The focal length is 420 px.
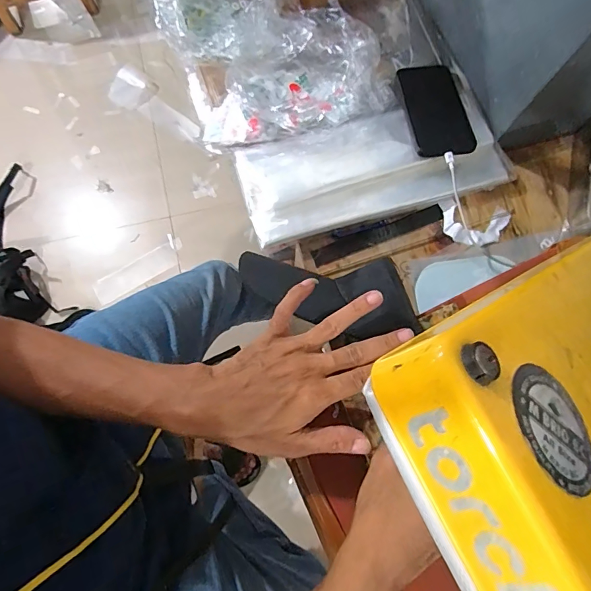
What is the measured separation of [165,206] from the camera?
1.399 metres

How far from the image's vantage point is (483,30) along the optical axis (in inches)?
21.89

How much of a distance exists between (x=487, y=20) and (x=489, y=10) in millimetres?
11

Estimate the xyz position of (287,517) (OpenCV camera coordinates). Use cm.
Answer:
(-2.3, 62.1, 116.7)

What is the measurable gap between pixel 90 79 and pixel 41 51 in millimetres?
240

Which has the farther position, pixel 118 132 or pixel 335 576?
pixel 118 132

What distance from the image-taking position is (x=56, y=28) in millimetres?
1519

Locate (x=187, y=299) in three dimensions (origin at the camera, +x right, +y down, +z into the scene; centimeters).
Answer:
(-18.0, 0.7, 69.7)

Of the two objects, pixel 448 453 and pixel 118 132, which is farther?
pixel 118 132

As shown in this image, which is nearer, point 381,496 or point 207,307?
point 381,496

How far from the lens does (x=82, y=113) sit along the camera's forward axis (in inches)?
58.23

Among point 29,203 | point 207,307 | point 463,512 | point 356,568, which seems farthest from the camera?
point 29,203

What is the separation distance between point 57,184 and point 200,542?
130.5cm

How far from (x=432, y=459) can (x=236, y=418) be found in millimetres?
214

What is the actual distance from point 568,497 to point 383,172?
50.1 cm

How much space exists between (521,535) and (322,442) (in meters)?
0.221

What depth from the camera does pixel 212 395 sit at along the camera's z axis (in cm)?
33.1

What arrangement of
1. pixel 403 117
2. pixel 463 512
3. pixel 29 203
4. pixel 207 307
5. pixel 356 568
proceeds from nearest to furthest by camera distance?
pixel 463 512 → pixel 356 568 → pixel 403 117 → pixel 207 307 → pixel 29 203

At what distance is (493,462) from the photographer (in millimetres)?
125

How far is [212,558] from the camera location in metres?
0.532

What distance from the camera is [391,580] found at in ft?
0.969

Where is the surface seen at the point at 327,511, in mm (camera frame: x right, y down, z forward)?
(29, 196, 378)

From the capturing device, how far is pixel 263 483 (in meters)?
1.208
